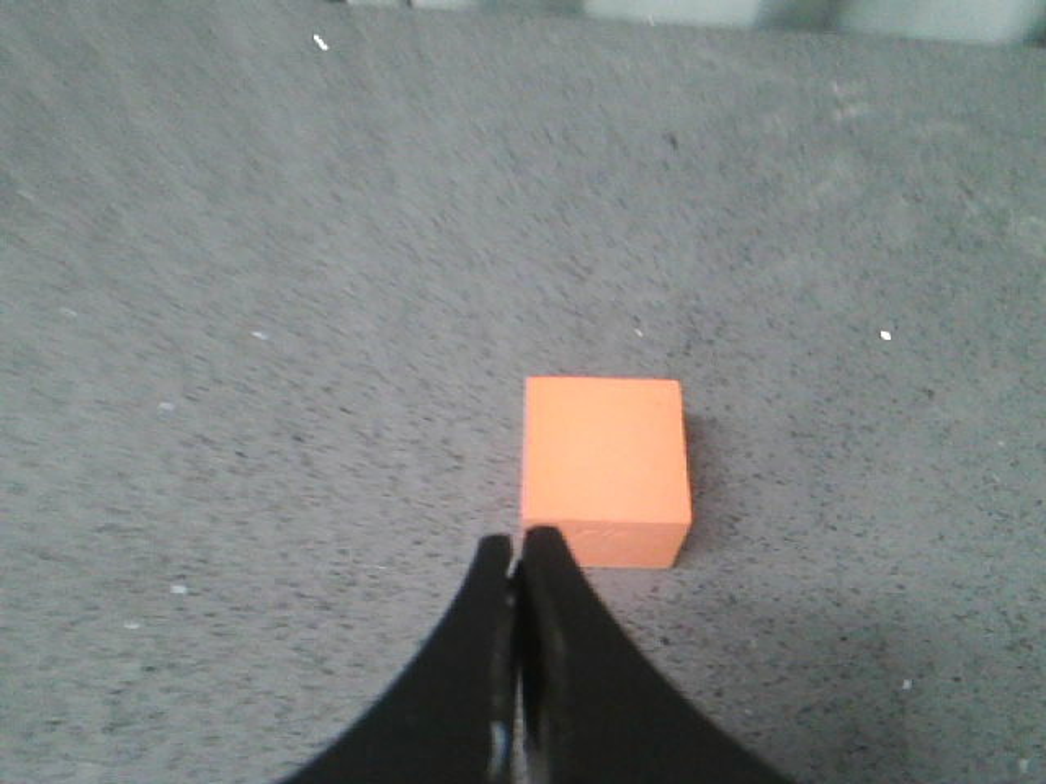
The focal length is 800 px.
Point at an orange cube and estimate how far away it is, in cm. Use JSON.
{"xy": [603, 471], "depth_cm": 30.1}
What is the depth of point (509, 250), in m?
0.434
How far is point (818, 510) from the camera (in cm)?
35.6
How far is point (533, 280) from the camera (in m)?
0.423
